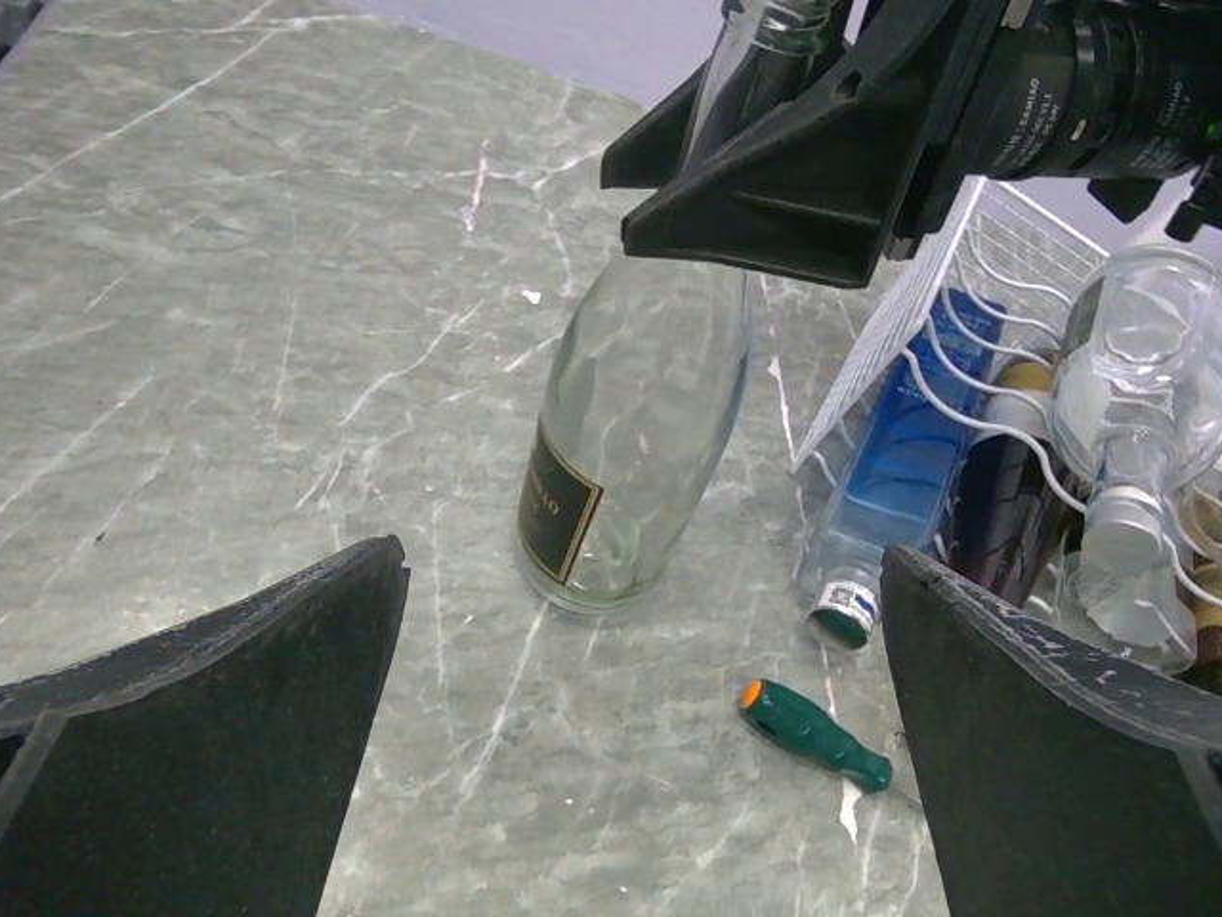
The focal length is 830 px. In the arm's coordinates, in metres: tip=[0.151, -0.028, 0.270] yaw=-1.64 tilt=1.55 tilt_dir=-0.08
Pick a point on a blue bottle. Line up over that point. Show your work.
Blue bottle: pixel (886, 505)
Going straight down, the gripper lands at: (421, 862)
Gap right in the picture ≈ 0.208 m
Gap up in the picture ≈ 0.189 m
Picture right, in the arm's axes = (cos(yaw), sin(yaw)) = (cos(-1.64), sin(-1.64)) = (-0.069, -0.998)
Picture up, in the arm's axes = (-sin(yaw), cos(yaw)) = (0.998, -0.069)
Move = gap right × picture right + gap up × picture up = 0.208 × (-0.069, -0.998) + 0.189 × (0.998, -0.069) = (0.174, -0.221) m
Target = tip + move = (0.151, -0.028) + (0.174, -0.221) = (0.325, -0.249) m
Distance to move = √(0.174² + (-0.221)²) = 0.281 m
Lined up before moving (within 0.02 m)? 0.281 ≥ 0.02, so no
